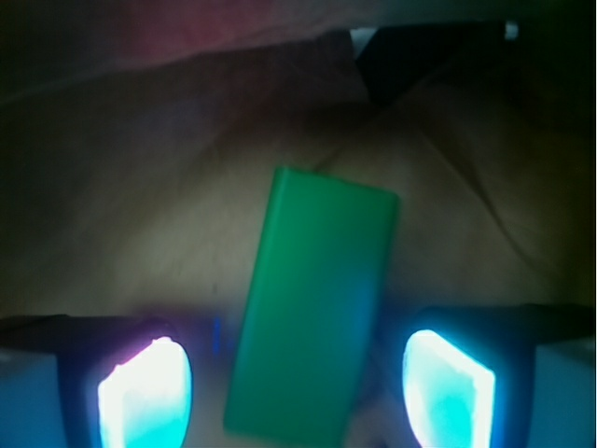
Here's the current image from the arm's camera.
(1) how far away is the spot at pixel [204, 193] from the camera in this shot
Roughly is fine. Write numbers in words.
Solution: nine centimetres
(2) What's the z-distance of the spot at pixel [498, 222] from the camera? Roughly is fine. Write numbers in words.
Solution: nine centimetres
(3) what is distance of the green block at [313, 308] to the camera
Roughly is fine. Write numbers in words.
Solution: eight centimetres
